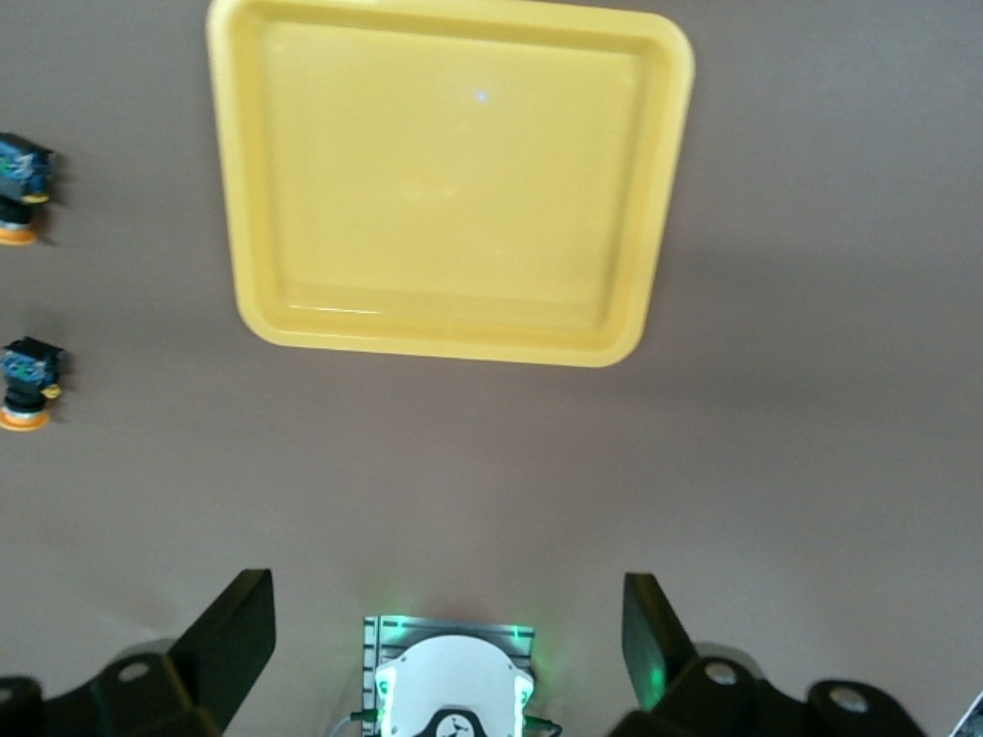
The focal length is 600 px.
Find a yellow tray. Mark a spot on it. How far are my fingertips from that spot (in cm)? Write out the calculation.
Where the fingertips would meet: pixel (456, 587), depth ~ 16.4 cm
Yellow tray: pixel (449, 169), depth ~ 46.6 cm
Forward = object depth - fingertip depth = 46.6 - 16.4 = 30.2 cm
Right of the fingertips ~ -2.5 cm
Down from the fingertips ~ -21.8 cm
Distance = sqrt(forward**2 + right**2 + down**2) = sqrt(30.2**2 + (-2.5)**2 + (-21.8)**2) = 37.3 cm
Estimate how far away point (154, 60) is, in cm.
43.3
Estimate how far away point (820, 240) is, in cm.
49.3
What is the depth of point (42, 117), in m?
0.449
